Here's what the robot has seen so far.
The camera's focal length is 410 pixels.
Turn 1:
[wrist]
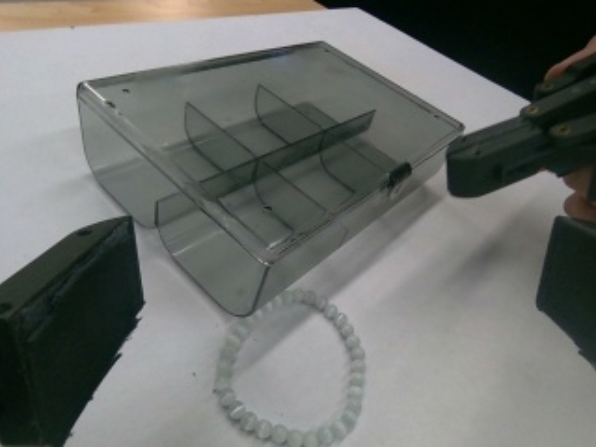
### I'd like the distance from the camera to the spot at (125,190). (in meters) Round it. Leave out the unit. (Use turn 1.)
0.19

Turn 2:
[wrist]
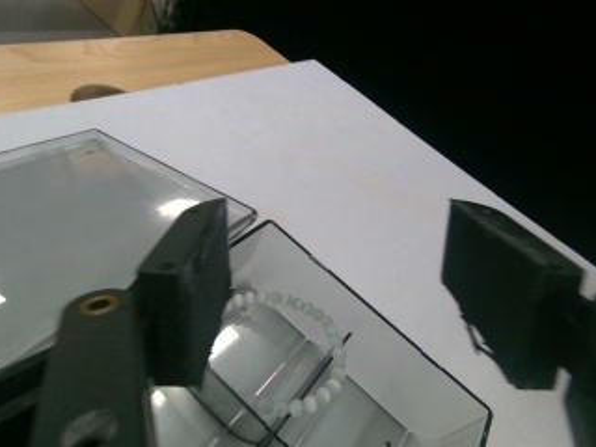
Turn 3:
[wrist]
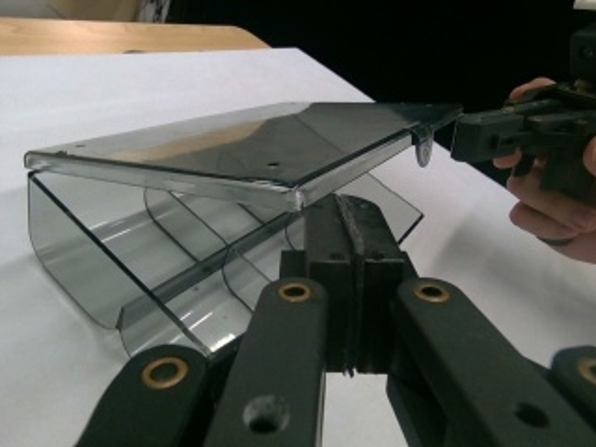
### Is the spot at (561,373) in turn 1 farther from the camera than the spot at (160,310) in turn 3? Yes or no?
Yes

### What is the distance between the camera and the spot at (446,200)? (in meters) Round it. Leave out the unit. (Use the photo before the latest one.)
0.36

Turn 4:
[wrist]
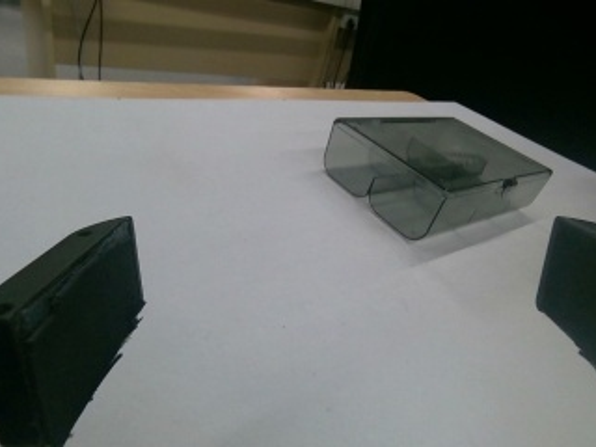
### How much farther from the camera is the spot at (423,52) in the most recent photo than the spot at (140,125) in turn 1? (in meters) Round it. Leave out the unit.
1.17

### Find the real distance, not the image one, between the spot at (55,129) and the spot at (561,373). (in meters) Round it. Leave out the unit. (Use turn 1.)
0.30

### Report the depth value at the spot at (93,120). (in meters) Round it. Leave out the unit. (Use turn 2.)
0.25

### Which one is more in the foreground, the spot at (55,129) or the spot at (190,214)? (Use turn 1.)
spot at (190,214)

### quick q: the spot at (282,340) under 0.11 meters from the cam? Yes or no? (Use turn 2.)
No

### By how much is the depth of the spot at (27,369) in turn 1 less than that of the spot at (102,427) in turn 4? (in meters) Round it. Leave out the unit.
0.09

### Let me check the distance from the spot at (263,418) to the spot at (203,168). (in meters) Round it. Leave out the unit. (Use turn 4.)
0.21

